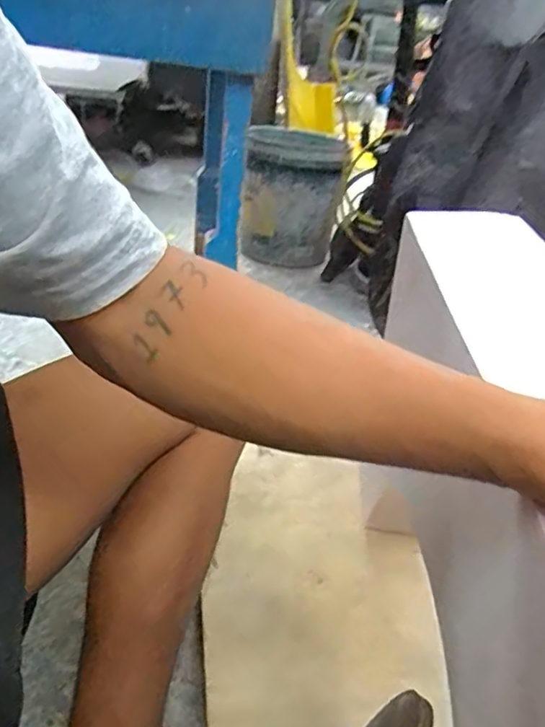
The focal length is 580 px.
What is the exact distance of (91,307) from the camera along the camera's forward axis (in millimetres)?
287

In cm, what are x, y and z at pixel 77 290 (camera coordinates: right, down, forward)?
(-9.3, -3.5, 27.7)

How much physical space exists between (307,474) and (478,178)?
58.7cm

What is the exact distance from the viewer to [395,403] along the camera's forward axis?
0.252 meters

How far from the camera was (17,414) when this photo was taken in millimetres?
462

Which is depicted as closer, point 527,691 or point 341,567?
point 527,691

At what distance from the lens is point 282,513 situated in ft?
2.556

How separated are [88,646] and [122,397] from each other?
0.207 m

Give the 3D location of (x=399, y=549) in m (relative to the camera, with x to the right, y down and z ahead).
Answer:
(0.162, 0.236, 0.738)

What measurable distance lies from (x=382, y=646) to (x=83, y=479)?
0.386 m

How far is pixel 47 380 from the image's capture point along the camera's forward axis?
48.8 cm

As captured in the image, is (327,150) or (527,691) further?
(327,150)

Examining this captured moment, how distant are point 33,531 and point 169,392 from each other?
8.51 inches

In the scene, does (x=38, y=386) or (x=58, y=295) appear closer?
(x=58, y=295)

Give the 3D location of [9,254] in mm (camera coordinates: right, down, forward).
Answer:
(-117, -48, 258)

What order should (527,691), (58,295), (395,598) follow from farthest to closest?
(395,598) → (58,295) → (527,691)

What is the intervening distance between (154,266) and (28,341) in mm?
958

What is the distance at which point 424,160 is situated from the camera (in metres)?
1.025

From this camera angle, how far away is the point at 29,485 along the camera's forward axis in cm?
43.3

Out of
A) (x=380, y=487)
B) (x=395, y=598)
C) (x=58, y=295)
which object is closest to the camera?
(x=58, y=295)

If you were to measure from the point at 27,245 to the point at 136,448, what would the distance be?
0.812 ft

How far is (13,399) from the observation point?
0.472m

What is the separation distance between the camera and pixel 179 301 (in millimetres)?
286
